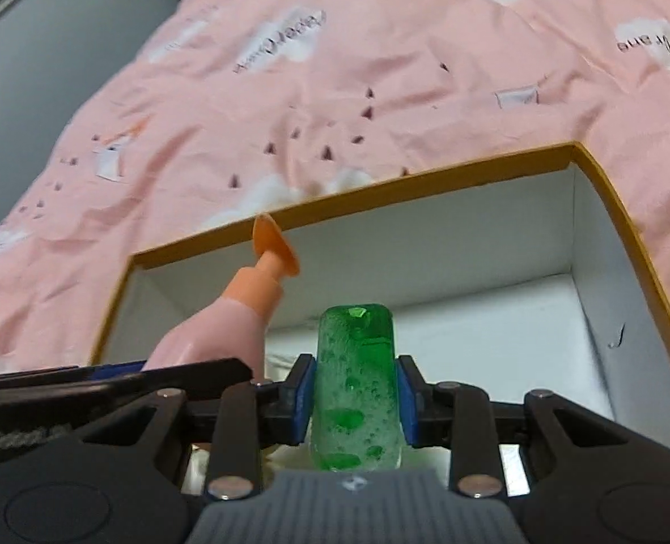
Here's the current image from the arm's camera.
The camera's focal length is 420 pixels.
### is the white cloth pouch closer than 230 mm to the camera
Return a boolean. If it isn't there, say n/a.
n/a

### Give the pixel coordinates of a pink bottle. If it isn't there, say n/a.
column 227, row 330

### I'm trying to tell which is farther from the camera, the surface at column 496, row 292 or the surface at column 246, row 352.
the surface at column 496, row 292

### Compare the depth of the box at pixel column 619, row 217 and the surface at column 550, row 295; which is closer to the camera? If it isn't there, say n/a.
the box at pixel column 619, row 217

